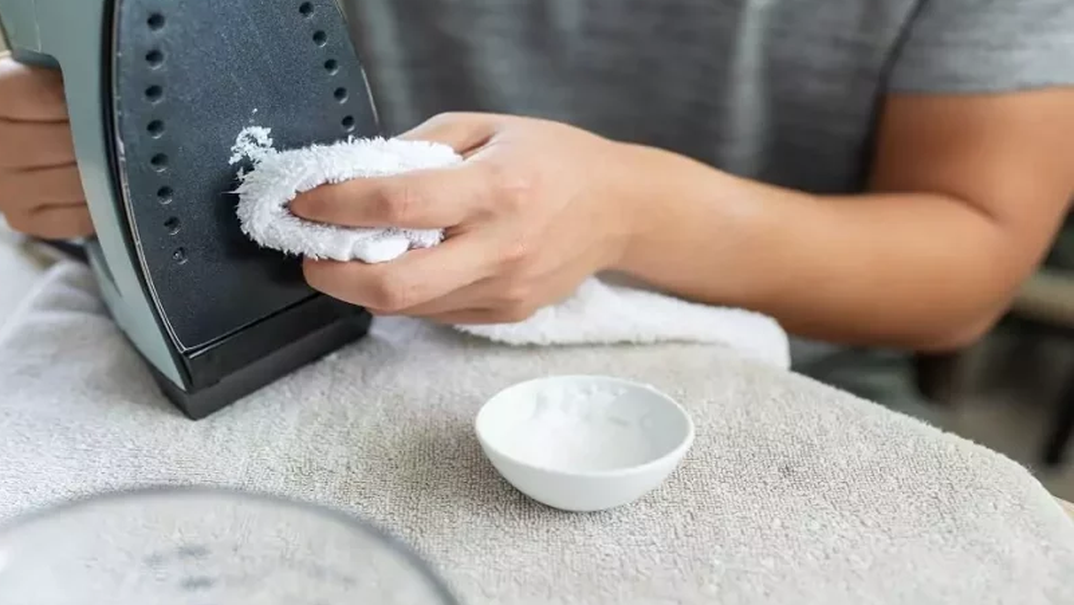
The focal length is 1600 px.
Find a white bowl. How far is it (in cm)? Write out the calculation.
Location: (583, 439)
Edge pixels: (480, 436), (691, 444)
Size in pixels = sqrt((691 - 480)^2 + (444 - 436)^2) = 211 px
Physical size: about 9.2 cm
Depth = focal length * physical size / size in pixels = 1600 * 9.2 / 211 = 69.8 cm
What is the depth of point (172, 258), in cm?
69.6
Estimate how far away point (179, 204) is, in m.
0.685
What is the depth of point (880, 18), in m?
0.908
